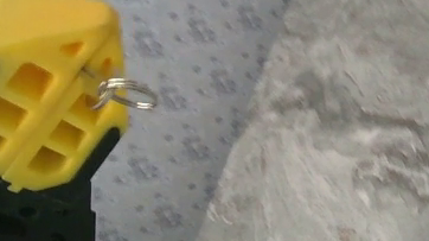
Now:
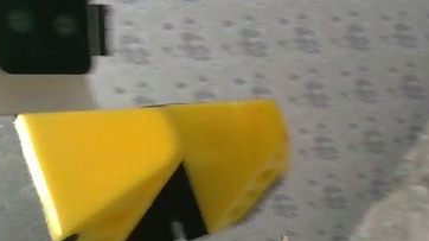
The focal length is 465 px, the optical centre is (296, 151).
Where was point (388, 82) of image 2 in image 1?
[222, 17]
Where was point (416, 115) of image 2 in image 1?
[260, 47]
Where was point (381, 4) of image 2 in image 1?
out of view
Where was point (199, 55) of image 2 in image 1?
out of view
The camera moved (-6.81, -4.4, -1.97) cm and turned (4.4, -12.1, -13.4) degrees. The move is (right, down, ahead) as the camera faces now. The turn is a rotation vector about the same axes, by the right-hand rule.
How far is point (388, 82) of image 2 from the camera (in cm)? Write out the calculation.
Match in image 1: (222, 17)
Lens distortion: small
Corrected for the turn = (222, 17) rotated by (-4.4, 12.1, 13.4) degrees = (349, 53)
Parallax in x = 349 − 388 = -39 px
Pixels from centre = 349 − 296 = 53 px
Depth = (focal length × move right − pixels from centre × move ahead) / parallax = (465 × (-6.81) − 53 × (-1.97)) / (-39) = (-3166.65 − (-104.41)) / (-39) = -3062.24 / (-39) = 78.5 cm
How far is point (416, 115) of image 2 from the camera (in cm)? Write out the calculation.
Match in image 1: (260, 47)
Lens distortion: small
Corrected for the turn = (260, 47) rotated by (-4.4, 12.1, 13.4) degrees = (379, 89)
Parallax in x = 379 − 416 = -37 px
Pixels from centre = 379 − 296 = 83 px
Depth = (focal length × move right − pixels from centre × move ahead) / parallax = (465 × (-6.81) − 83 × (-1.97)) / (-37) = (-3166.65 − (-163.51)) / (-37) = -3003.14 / (-37) = 81.2 cm
